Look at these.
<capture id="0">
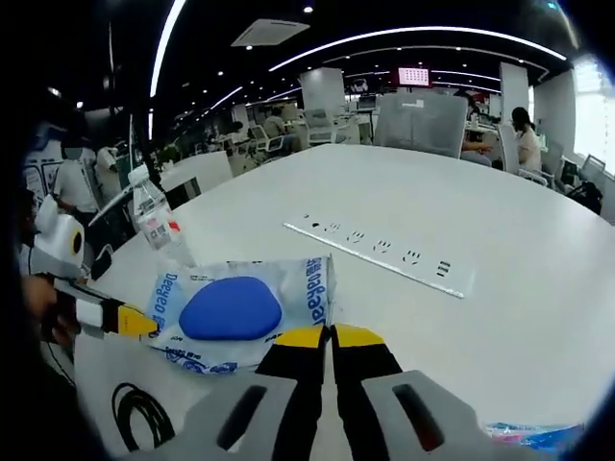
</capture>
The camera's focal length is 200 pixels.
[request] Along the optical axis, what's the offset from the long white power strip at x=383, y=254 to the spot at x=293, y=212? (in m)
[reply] 0.13
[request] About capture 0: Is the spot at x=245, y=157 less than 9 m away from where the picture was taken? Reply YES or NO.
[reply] YES.
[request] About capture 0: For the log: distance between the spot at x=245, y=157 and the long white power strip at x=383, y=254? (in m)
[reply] 4.41
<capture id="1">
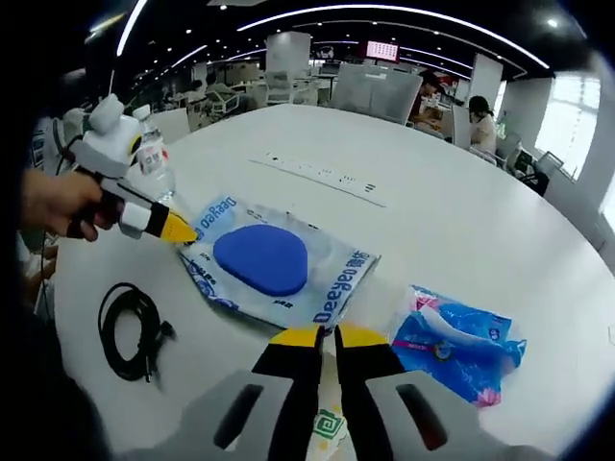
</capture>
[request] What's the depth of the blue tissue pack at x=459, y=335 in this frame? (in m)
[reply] 0.12
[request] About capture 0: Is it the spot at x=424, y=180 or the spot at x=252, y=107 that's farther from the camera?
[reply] spot at x=252, y=107
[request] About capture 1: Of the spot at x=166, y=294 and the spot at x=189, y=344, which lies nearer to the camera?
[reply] spot at x=189, y=344
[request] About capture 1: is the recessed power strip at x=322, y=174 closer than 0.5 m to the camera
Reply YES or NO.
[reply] YES.
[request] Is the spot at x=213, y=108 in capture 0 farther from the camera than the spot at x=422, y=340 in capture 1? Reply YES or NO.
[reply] YES.
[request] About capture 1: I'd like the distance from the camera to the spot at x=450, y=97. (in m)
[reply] 3.40
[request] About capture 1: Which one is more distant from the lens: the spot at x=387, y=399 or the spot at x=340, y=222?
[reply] spot at x=340, y=222
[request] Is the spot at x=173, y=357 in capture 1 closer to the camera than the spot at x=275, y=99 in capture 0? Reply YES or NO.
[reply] YES.
